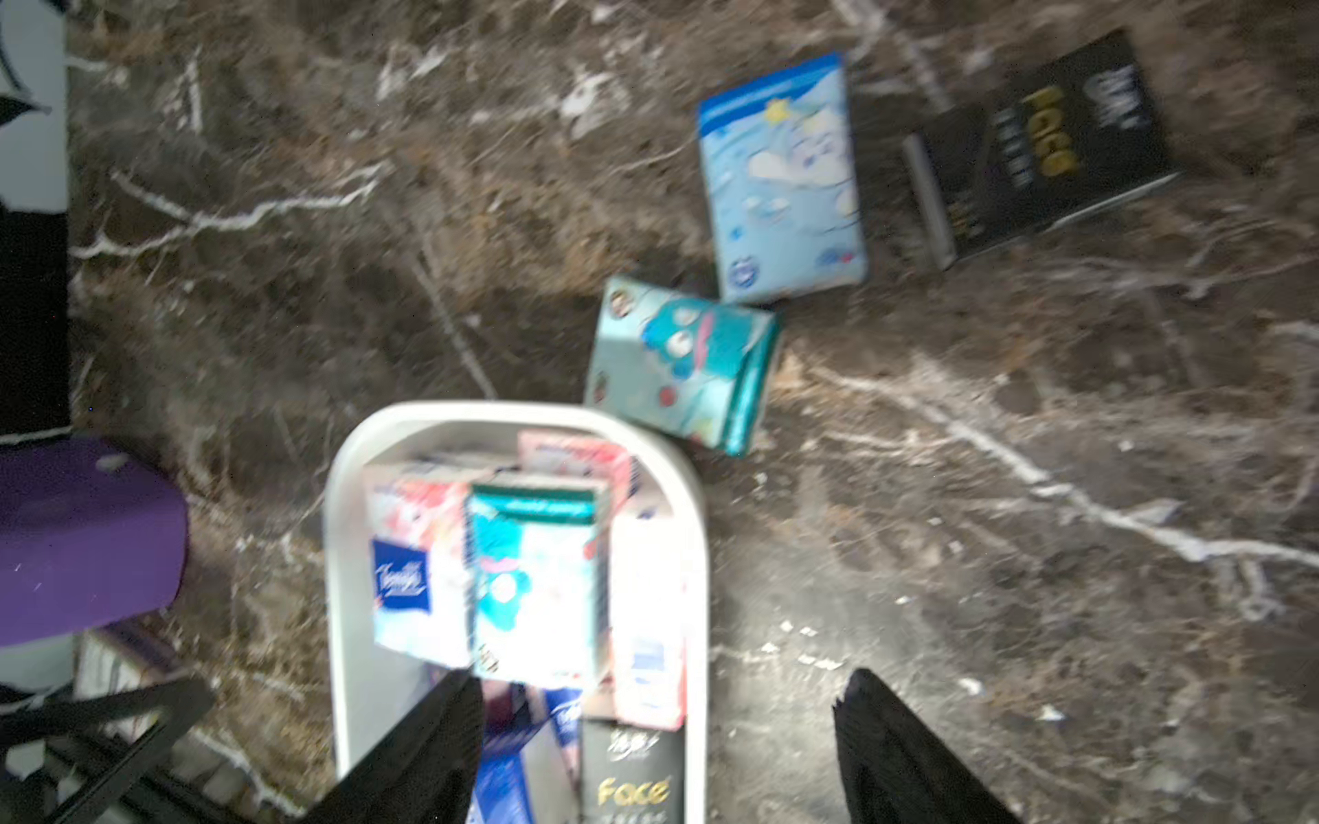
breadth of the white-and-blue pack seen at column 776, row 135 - 5.2 cm
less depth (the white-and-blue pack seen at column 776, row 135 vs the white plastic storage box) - the white-and-blue pack
